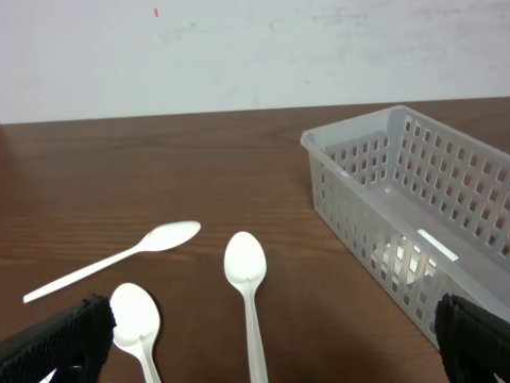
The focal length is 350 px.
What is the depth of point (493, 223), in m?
0.297
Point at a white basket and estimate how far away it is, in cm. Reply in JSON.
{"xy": [427, 198], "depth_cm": 36.1}
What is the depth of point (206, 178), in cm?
44.7
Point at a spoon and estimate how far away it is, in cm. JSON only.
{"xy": [169, 234], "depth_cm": 35.9}
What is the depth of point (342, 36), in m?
0.530
